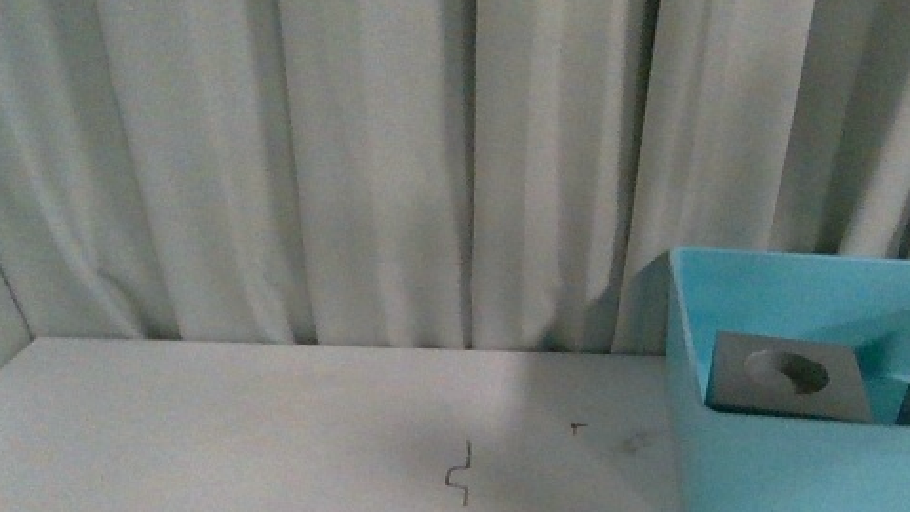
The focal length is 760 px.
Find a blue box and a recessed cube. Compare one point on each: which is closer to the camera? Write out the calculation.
Blue box: pixel (775, 501), depth ≈ 43.8 cm
Recessed cube: pixel (783, 377), depth ≈ 48.7 cm
Compare the depths: 43.8 < 48.7
Closer to the camera: blue box
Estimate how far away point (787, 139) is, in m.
0.549
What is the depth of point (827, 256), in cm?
59.1
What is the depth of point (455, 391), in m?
0.612
